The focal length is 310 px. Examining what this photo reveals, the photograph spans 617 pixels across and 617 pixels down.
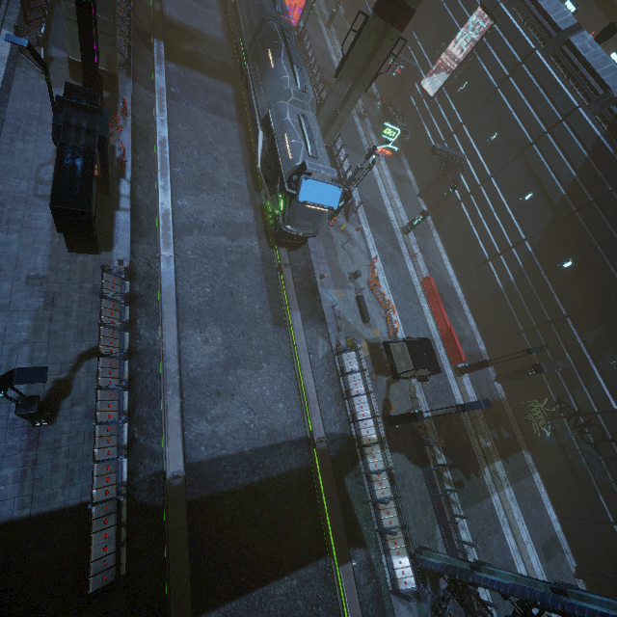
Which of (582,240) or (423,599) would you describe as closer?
(423,599)

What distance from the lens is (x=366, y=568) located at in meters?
14.1

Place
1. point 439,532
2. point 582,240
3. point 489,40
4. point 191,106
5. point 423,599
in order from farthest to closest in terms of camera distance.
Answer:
point 489,40 → point 191,106 → point 582,240 → point 439,532 → point 423,599

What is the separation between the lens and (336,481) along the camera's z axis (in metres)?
15.4

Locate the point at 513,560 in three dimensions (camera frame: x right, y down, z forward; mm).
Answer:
(11528, 14186, 17359)

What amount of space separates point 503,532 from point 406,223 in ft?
73.6

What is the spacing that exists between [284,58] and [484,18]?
17.5m

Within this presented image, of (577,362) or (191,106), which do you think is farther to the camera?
(191,106)

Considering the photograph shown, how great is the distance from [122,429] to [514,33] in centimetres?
3547

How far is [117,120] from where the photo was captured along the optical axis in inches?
640

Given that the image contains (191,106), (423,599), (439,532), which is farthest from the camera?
(191,106)

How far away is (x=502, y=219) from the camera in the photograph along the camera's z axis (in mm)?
23594

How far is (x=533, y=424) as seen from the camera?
21828mm

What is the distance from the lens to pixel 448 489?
16.5 meters

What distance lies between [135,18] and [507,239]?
31201mm

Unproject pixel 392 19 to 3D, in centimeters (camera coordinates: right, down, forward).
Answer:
(471, -1612, 1722)

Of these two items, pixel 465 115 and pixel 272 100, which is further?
pixel 465 115

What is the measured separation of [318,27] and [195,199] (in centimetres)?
3160

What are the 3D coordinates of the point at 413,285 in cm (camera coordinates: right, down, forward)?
(798, -173, 2353)

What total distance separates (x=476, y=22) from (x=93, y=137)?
31312 mm

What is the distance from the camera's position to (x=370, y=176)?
2719 cm

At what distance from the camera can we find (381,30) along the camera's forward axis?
1738cm

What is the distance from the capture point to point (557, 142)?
20.7 metres
